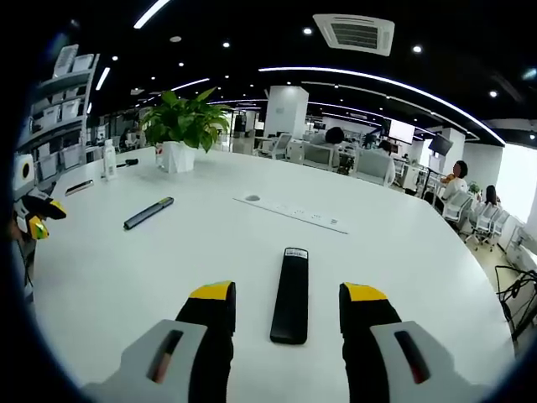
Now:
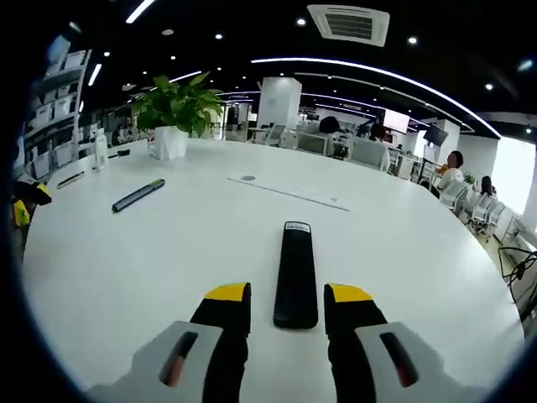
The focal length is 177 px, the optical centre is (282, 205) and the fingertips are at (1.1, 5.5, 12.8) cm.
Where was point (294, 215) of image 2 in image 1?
[294, 240]
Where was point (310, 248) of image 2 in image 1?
[306, 274]
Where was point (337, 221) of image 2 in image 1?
[336, 244]
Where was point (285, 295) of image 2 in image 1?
[281, 314]
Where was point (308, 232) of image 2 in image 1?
[305, 259]
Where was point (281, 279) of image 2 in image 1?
[279, 301]
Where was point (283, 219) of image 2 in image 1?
[283, 245]
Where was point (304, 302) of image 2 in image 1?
[297, 323]
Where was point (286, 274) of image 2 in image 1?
[284, 296]
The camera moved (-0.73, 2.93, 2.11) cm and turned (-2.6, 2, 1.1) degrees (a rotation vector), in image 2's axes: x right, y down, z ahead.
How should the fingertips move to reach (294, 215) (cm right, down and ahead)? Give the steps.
In image 1: (294, 240)
Lens distortion: small
Corrected for the turn = (294, 240) rotated by (2.6, -2, -1.1) degrees = (288, 231)
Parallax in y = 231 - 215 = 16 px
Pixels from centre = 231 - 205 = 26 px
Depth = (focal length × move down - pixels from centre × move ahead) / parallax = (177 × 2.93 - 26 × 2.11) / 16 = (518.61 - 54.86) / 16 = 463.75 / 16 = 29.0 cm
Right of the camera = (x - centre x) × depth / focal length = (294 - 282) × 29.0 / 177 = 2.0 cm
Down from the camera = (y - centre y) × depth / focal length = (215 - 205) × 29.0 / 177 = 1.6 cm
From the fingertips = (right, down, depth) - fingertips = (2.0, 1.6, 29.0) - (1.1, 5.5, 12.8) = (0.9, -3.9, 16.2) cm
Is that point where the fingertips would close? no
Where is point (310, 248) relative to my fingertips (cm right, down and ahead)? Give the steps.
In image 1: (306, 274)
Lens distortion: too large to triangulate
Estimated depth ≈ 20.1 cm
Right of the camera ≈ 3.2 cm
Down from the camera ≈ 5.1 cm
From the fingertips = (right, down, depth) - fingertips = (3.2, 5.1, 20.1) - (1.1, 5.5, 12.8) = (2.1, -0.4, 7.3) cm
Is that point where the fingertips would close? no
